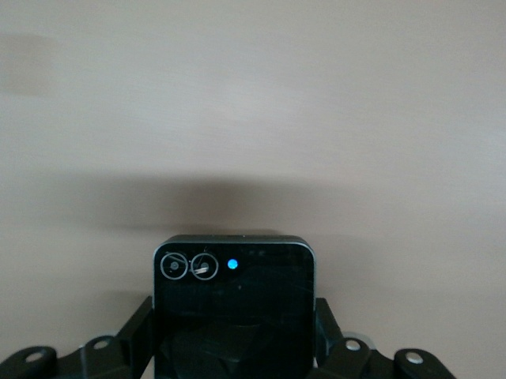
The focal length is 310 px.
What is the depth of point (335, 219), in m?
0.181
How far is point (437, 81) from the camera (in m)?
0.177
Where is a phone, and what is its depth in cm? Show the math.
Location: (234, 295)
Edges: (153, 307), (314, 307)
Span in the image = 314 - 153 = 161 px
Real span ~ 6.9 cm
Distance from the camera = focal length * real span / span in the image = 310 * 6.9 / 161 = 13.3 cm
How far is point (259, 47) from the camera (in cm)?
16.4
